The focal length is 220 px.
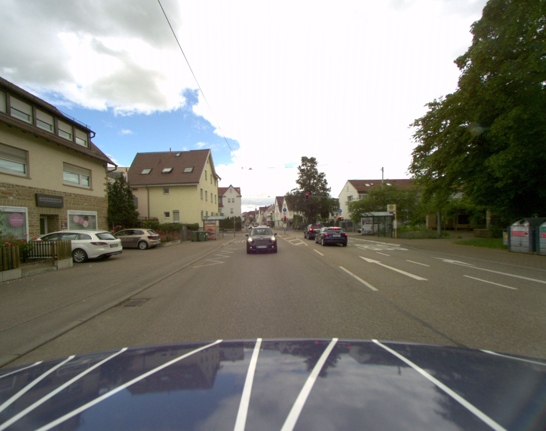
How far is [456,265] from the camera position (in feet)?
33.3

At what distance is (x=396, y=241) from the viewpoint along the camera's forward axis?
22.4m

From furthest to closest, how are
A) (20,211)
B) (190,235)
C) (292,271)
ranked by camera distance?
(190,235)
(20,211)
(292,271)

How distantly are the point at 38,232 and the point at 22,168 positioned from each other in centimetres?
352

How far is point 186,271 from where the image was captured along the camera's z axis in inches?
339

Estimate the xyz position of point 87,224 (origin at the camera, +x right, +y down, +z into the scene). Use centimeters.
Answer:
(-1343, 64, 1538)

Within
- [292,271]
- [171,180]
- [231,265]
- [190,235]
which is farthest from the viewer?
[171,180]

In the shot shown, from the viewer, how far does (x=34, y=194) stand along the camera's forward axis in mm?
11731

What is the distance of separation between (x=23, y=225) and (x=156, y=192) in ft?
55.7

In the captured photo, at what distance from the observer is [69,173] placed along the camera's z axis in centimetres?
1691

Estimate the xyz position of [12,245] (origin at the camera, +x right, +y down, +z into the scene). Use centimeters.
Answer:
(-984, 111, 781)

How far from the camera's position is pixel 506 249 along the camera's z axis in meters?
12.9

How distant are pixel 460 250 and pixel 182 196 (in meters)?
26.8

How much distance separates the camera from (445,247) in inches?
612

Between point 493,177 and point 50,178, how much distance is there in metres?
26.3

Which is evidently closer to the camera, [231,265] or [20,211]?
[231,265]

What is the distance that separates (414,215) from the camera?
2603 centimetres

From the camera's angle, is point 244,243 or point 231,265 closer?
point 231,265

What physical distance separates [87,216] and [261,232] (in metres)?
12.7

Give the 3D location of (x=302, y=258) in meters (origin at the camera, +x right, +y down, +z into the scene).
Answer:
(1.47, 2.28, 11.82)

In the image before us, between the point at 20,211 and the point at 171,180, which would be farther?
the point at 171,180

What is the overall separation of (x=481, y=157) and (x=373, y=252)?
878 cm

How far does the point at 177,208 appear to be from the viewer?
90.6 ft
